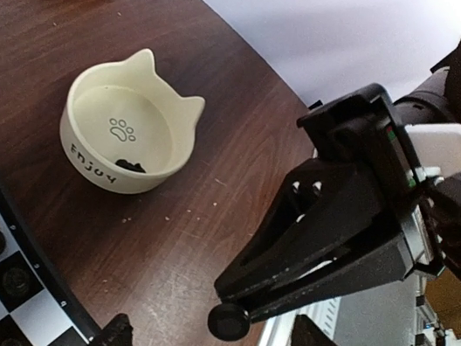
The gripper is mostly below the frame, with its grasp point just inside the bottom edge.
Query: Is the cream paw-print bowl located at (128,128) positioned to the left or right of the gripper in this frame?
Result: left
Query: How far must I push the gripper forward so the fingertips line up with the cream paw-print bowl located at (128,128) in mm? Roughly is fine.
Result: around 211 mm
